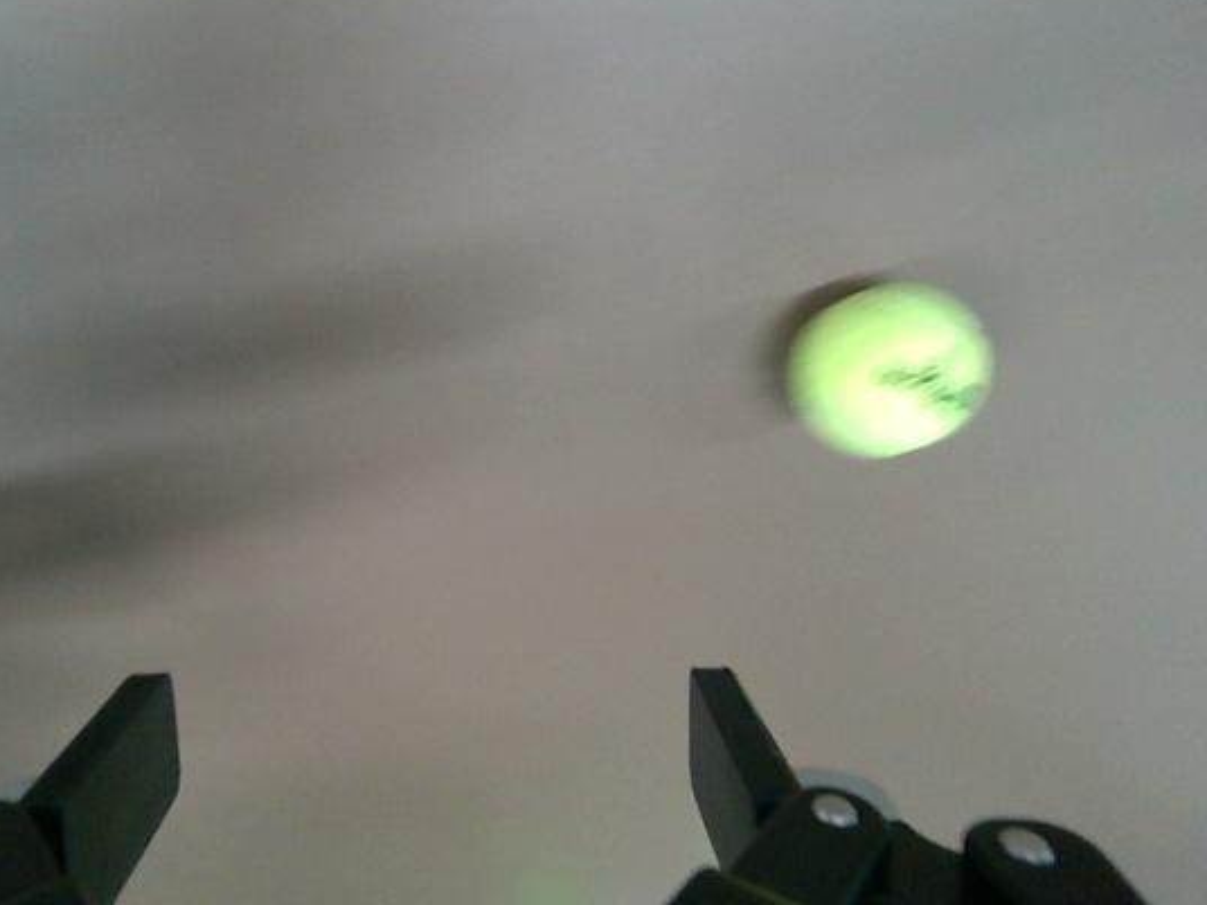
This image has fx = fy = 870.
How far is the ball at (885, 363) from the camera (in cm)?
33.5
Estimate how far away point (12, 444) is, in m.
0.368
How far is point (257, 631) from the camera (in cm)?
42.6
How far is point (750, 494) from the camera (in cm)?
41.3
